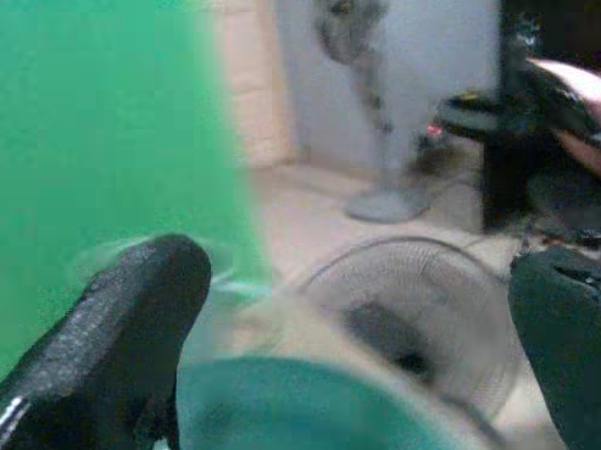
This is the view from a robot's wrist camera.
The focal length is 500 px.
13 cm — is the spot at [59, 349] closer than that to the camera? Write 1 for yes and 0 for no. 1
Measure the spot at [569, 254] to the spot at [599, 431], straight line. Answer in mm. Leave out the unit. 30
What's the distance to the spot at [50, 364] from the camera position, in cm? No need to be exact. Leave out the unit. 6
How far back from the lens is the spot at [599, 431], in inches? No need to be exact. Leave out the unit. 3
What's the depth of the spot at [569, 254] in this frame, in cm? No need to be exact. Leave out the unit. 9
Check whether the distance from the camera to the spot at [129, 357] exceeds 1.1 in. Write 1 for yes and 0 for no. 1
